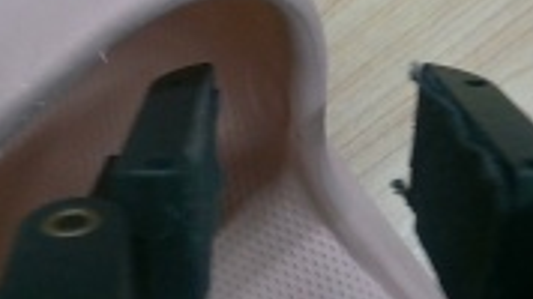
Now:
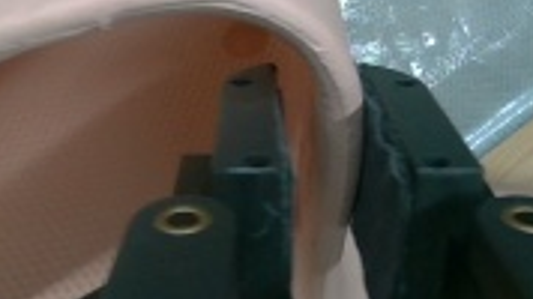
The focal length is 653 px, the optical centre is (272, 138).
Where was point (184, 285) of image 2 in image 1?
on the gripper
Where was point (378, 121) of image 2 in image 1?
on the gripper
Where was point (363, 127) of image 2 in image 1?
on the gripper
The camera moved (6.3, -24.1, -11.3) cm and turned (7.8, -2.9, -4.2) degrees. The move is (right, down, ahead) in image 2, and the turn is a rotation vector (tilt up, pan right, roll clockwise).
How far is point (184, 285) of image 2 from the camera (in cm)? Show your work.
Match in image 1: it moves with the camera, so can't triangulate
Estimated depth ≈ 6.5 cm
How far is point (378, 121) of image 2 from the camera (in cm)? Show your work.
Match in image 1: it moves with the camera, so can't triangulate
Estimated depth ≈ 9.6 cm
